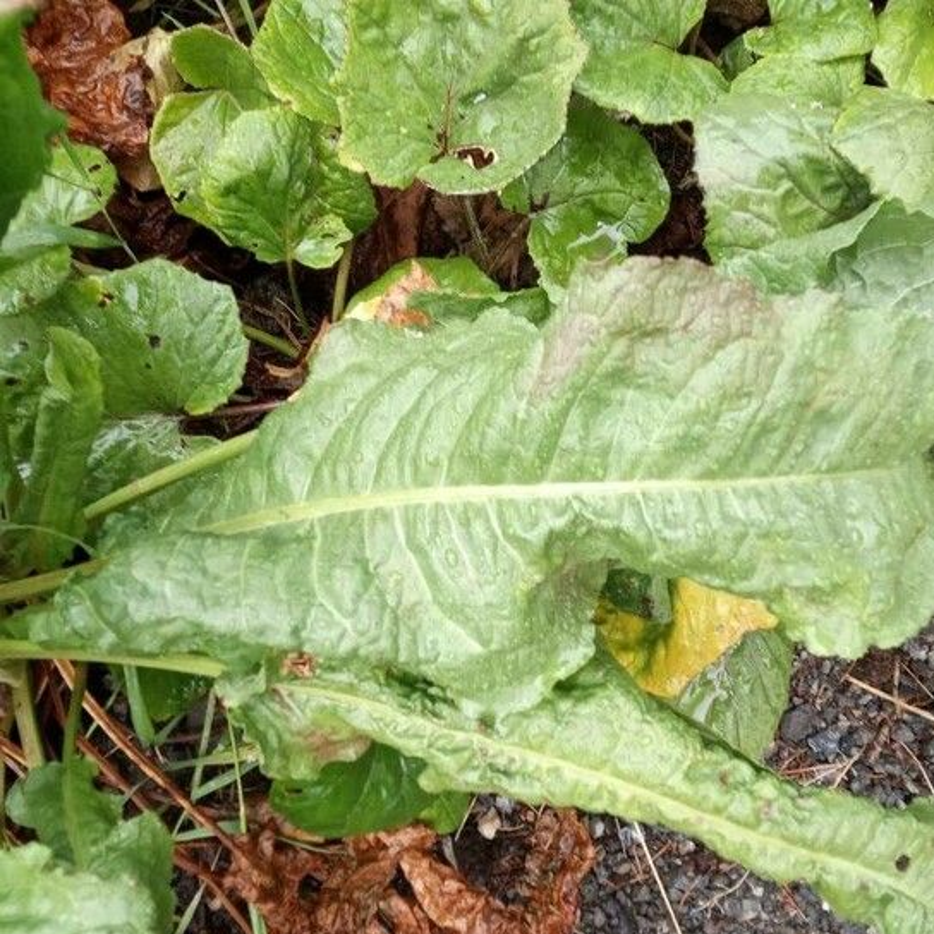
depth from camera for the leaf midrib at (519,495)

Somewhere near 60.0 cm.

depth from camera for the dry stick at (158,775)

Somewhere near 75.3 cm.

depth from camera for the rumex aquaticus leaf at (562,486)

Somewhere near 59.8 cm.

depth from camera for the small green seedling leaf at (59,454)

Somewhere near 65.1 cm.

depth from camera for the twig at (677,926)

Somewhere near 78.3 cm.

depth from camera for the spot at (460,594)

Somewhere near 60.3 cm.

